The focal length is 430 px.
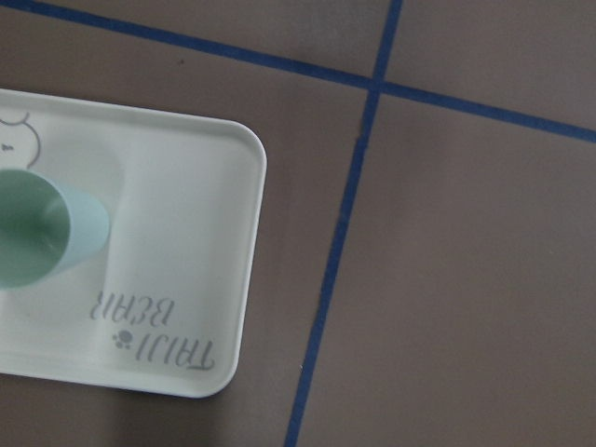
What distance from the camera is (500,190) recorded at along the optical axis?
361mm

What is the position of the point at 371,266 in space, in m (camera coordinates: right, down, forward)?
(0.060, 0.037, 0.359)

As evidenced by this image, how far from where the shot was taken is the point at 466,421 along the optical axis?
36.3 centimetres

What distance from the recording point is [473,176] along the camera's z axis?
36.0 cm

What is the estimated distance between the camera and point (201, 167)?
0.350m

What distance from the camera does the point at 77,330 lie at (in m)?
0.350

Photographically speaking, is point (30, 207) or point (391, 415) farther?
point (391, 415)

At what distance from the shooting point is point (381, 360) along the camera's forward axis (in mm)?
360

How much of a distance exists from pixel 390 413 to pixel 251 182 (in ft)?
0.736

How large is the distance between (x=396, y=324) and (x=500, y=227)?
120 millimetres

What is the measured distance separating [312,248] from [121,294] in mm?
160

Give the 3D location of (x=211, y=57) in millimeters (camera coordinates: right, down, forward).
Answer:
(-71, -135, 351)

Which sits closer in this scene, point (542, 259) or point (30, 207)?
point (30, 207)

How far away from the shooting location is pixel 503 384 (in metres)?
0.364

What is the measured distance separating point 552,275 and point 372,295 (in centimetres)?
15.4

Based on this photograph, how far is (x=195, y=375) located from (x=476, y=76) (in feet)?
1.115

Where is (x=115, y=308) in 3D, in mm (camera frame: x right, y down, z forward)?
(-149, 71, 351)

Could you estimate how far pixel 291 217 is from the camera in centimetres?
35.5

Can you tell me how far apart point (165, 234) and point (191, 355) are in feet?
0.333

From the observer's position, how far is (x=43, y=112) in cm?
34.6
